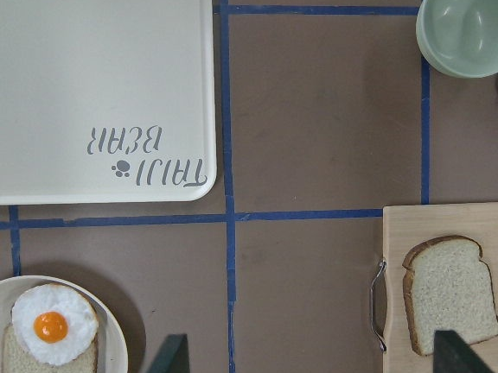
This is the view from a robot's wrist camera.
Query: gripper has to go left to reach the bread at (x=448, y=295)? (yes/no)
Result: no
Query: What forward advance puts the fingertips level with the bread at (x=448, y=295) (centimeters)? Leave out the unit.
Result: 31.8
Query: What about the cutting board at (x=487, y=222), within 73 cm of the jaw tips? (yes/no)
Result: yes
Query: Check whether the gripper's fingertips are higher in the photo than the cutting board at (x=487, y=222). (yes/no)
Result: no
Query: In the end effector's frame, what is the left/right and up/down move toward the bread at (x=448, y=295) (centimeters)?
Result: 19.3 to the right, 9.9 down
